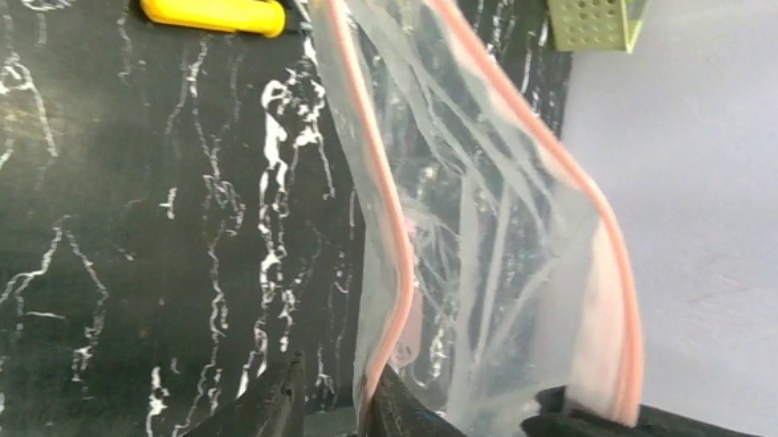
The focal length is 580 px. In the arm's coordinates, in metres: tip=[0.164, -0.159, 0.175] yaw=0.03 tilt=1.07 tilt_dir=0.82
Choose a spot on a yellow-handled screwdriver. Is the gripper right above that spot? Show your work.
Yellow-handled screwdriver: at (206, 7)
Spot straight below the gripper: (33, 293)
Offset right in the picture ≈ 0.088 m
Offset up in the picture ≈ 0.132 m
Picture right, in the arm's axes = (cos(yaw), sin(yaw)) = (cos(0.03), sin(0.03)) = (1.000, 0.030)
Picture up, in the arm's axes = (-sin(yaw), cos(yaw)) = (-0.030, 1.000)
Move = offset right × picture right + offset up × picture up = 0.088 × (1.000, 0.030) + 0.132 × (-0.030, 1.000) = (0.084, 0.135) m
New position = tip + move = (0.164, -0.159) + (0.084, 0.135) = (0.248, -0.024) m
Distance to move = √(0.084² + 0.135²) = 0.159 m
Lined up (within 0.02 m)? 0.159 ≥ 0.02, so no
